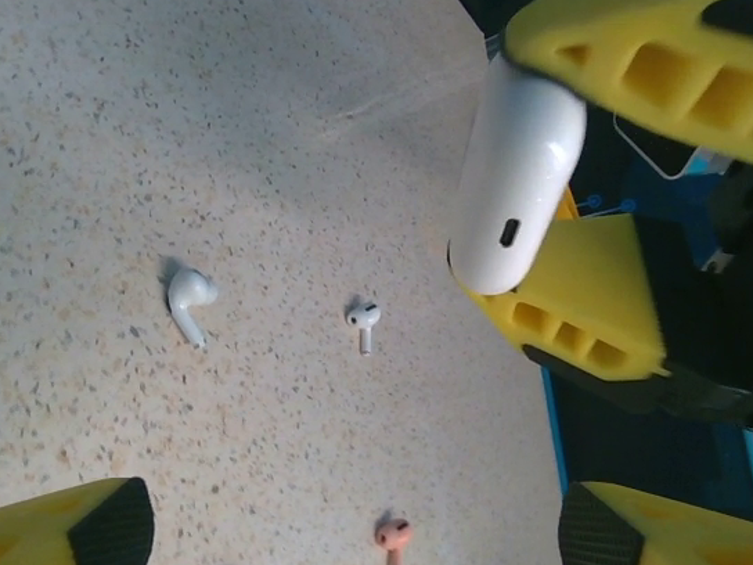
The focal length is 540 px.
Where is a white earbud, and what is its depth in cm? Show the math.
Pixel: (191, 290)
Opposite edges: (182, 333), (198, 271)
Size in the image = √((198 - 182)² + (333 - 271)²) = 64 px
True size ≈ 2.6 cm
Distance from the camera = focal length · true size / size in the image = 540 · 2.6 / 64 = 21.9 cm
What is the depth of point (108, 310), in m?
0.201
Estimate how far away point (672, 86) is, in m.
0.099
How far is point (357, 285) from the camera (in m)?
0.351
